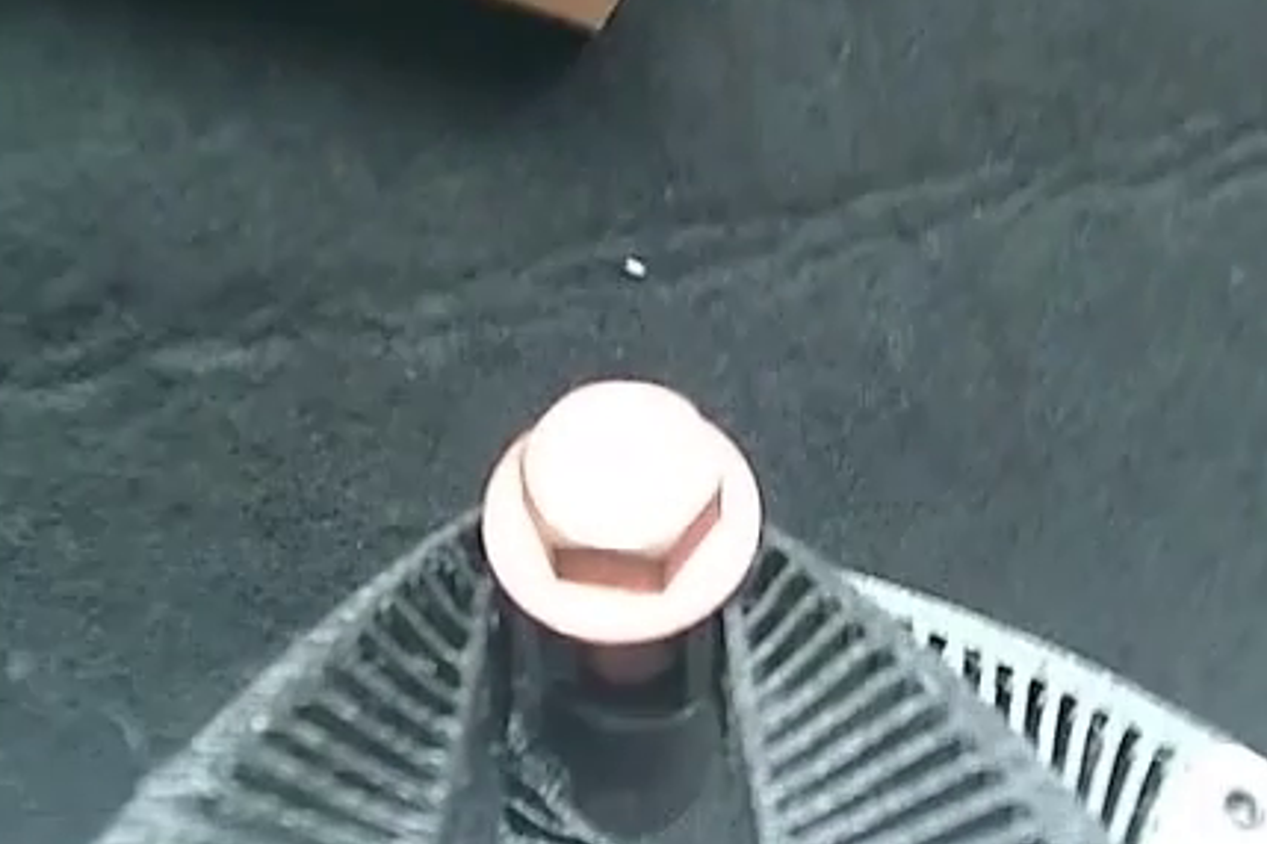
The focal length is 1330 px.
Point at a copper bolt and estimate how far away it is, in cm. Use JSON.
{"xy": [624, 500], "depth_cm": 11.5}
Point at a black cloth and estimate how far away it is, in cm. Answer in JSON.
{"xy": [1135, 110], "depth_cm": 27.6}
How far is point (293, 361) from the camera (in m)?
0.22
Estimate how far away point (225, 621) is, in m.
0.21
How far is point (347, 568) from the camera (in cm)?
21.4
